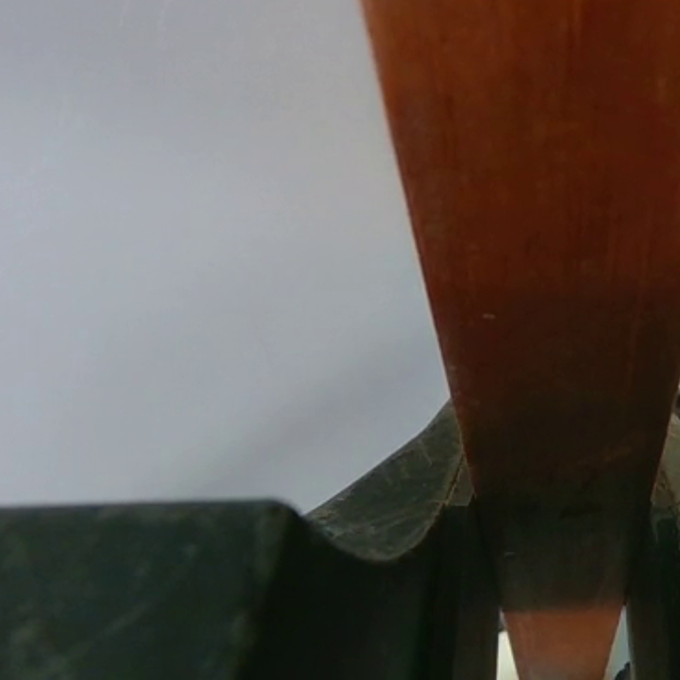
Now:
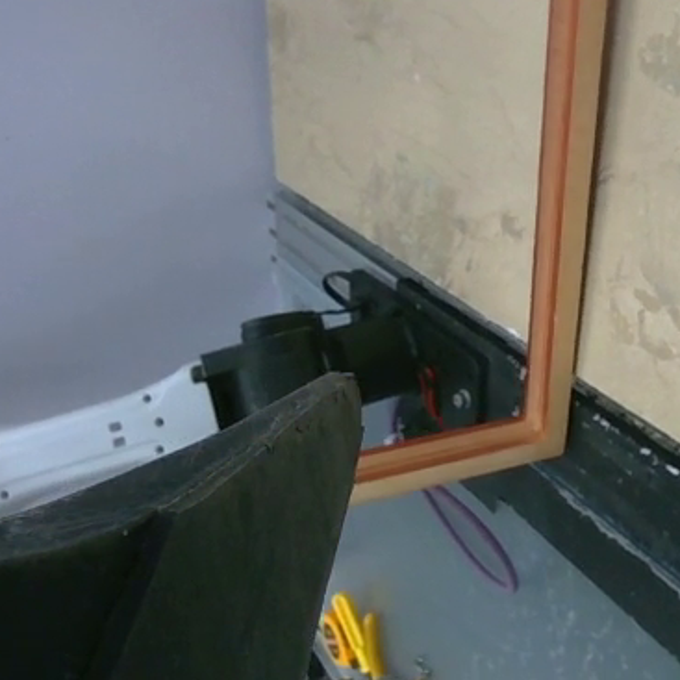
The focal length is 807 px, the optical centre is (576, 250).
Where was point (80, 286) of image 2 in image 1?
[288, 383]
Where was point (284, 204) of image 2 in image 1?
hidden
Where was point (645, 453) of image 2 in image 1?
out of view
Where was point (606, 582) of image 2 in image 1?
out of view
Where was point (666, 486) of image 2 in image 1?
out of view
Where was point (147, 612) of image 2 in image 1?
on the gripper
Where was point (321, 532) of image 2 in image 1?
on the gripper
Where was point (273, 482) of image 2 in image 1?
on the gripper
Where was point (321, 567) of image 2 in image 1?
on the gripper
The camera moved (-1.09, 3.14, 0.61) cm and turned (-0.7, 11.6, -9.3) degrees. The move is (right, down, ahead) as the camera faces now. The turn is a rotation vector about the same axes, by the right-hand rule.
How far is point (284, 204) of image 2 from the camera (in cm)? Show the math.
Match in image 1: hidden, so can't triangulate
Depth ≈ 79.6 cm
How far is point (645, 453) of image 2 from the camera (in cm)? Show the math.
Match in image 1: out of view, so can't triangulate
Depth ≈ 43.6 cm
